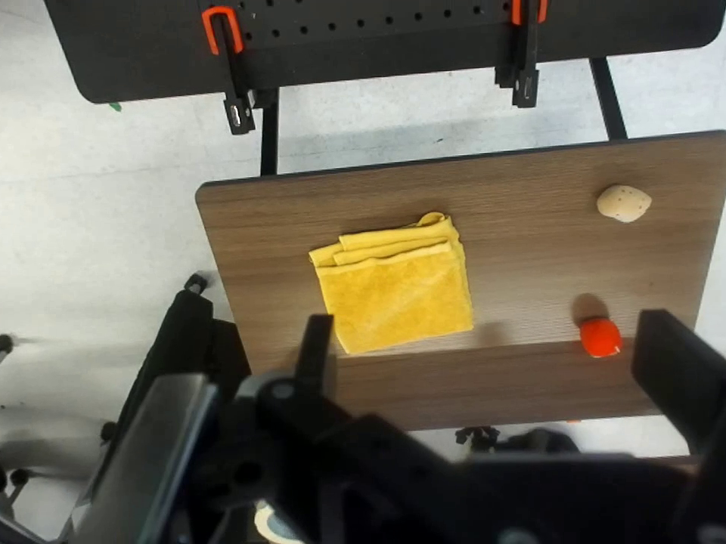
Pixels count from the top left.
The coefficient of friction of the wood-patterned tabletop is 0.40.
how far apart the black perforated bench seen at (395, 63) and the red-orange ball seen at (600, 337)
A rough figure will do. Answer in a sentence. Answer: The distance from the black perforated bench seen at (395, 63) to the red-orange ball seen at (600, 337) is 44 centimetres.
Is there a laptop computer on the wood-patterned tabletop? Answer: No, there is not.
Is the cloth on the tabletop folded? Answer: Yes, it is.
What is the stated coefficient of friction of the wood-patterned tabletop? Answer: 0.40
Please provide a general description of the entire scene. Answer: A wood-patterned tabletop is viewed from above, holding a folded yellow cloth, a small beige object with dark specks and a small red-orange object. A black surface with rows of holes and orange-handled clamps lies along the top of the view, above a pale floor. Dark gripper parts occupy the lower portion of the photo.
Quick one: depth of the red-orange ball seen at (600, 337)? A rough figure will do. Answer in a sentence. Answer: The range from the camera to the red-orange ball seen at (600, 337) is 72 centimetres.
